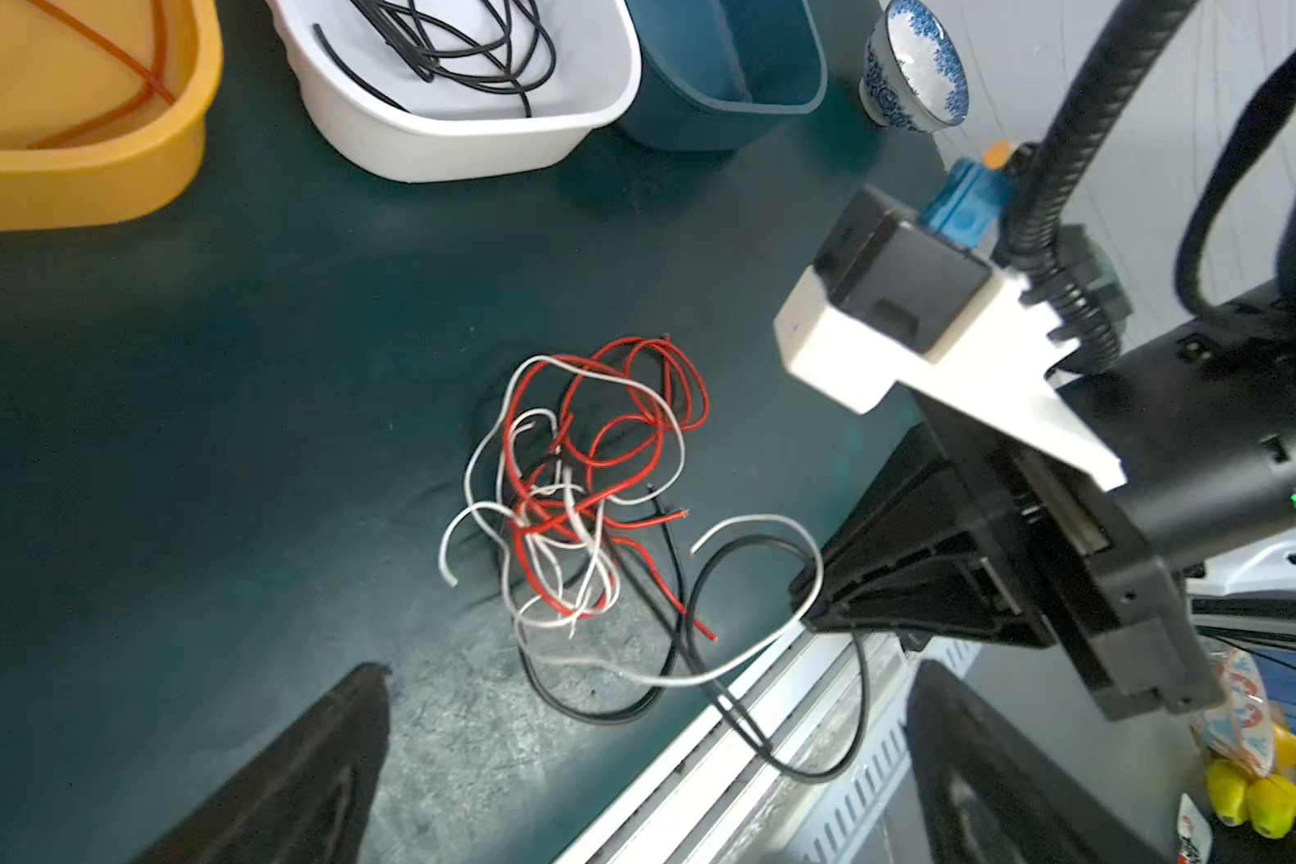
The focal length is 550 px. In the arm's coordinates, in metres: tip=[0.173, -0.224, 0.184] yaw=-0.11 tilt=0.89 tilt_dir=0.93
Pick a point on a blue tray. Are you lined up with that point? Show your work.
Blue tray: pixel (718, 117)
Spot straight below the gripper: (419, 612)
Gap right in the picture ≈ 0.131 m
Gap up in the picture ≈ 0.254 m
Picture right, in the arm's axes = (cos(yaw), sin(yaw)) = (cos(-0.11), sin(-0.11)) = (0.994, -0.110)
Picture up, in the arm's axes = (-sin(yaw), cos(yaw)) = (0.110, 0.994)
Move = gap right * picture right + gap up * picture up = 0.131 * (0.994, -0.110) + 0.254 * (0.110, 0.994) = (0.158, 0.238) m
Target = tip + move = (0.173, -0.224) + (0.158, 0.238) = (0.331, 0.014) m
Length of the move = sqrt(0.158^2 + 0.238^2) = 0.286 m
Lined up (within 0.02 m)? 0.286 >= 0.02, so no
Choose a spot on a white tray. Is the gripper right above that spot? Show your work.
White tray: pixel (465, 144)
Spot straight below the gripper: (419, 612)
Gap right in the picture ≈ -0.009 m, ignoring height (the point only appears right of the landing spot because of the viewpoint)
Gap up in the picture ≈ 0.184 m
Picture right, in the arm's axes = (cos(yaw), sin(yaw)) = (cos(-0.11), sin(-0.11)) = (0.994, -0.110)
Picture up, in the arm's axes = (-sin(yaw), cos(yaw)) = (0.110, 0.994)
Move = gap right * picture right + gap up * picture up = -0.009 * (0.994, -0.110) + 0.184 * (0.110, 0.994) = (0.011, 0.184) m
Target = tip + move = (0.173, -0.224) + (0.011, 0.184) = (0.184, -0.040) m
Length of the move = sqrt(0.011^2 + 0.184^2) = 0.184 m
Lined up (within 0.02 m)? 0.184 >= 0.02, so no
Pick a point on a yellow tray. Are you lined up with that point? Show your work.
Yellow tray: pixel (40, 186)
Spot straight below the gripper: (419, 612)
Gap right in the picture ≈ -0.129 m
Gap up in the picture ≈ 0.124 m
Picture right, in the arm's axes = (cos(yaw), sin(yaw)) = (cos(-0.11), sin(-0.11)) = (0.994, -0.110)
Picture up, in the arm's axes = (-sin(yaw), cos(yaw)) = (0.110, 0.994)
Move = gap right * picture right + gap up * picture up = -0.129 * (0.994, -0.110) + 0.124 * (0.110, 0.994) = (-0.115, 0.137) m
Target = tip + move = (0.173, -0.224) + (-0.115, 0.137) = (0.058, -0.087) m
Length of the move = sqrt((-0.115)^2 + 0.137^2) = 0.179 m
Lined up (within 0.02 m)? 0.179 >= 0.02, so no
